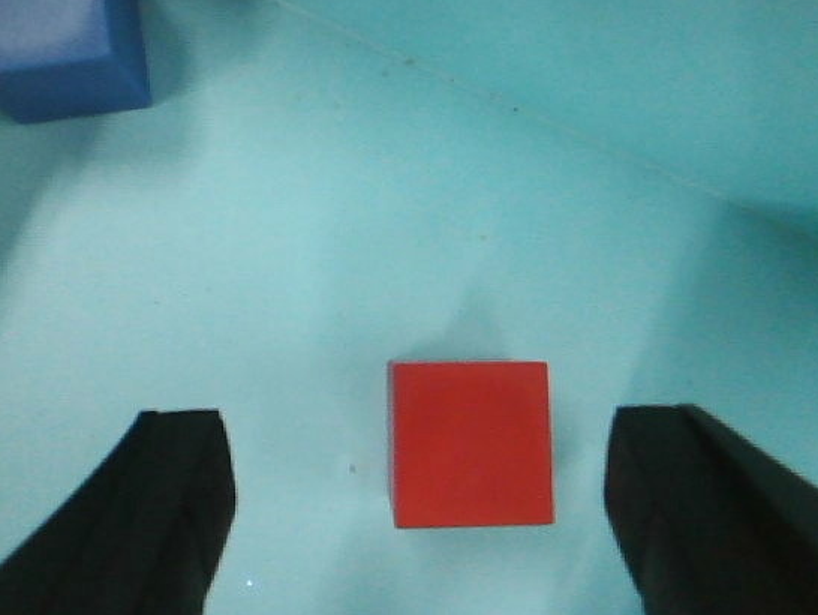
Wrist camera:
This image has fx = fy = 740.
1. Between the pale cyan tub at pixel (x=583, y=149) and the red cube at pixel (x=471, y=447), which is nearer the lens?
red cube
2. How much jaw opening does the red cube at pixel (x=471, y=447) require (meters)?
0.037
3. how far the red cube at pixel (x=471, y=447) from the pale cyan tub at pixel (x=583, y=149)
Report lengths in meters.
0.099
